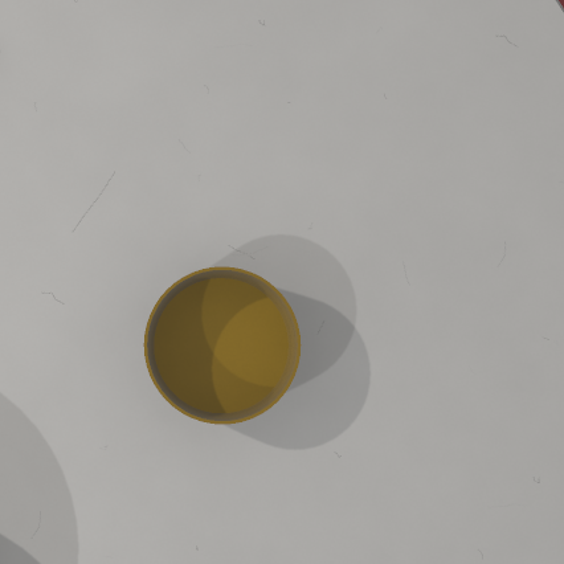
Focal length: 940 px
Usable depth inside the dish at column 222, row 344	0.018 m
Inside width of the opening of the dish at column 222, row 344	0.049 m
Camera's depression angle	83 degrees
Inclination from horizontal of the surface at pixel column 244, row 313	0 degrees
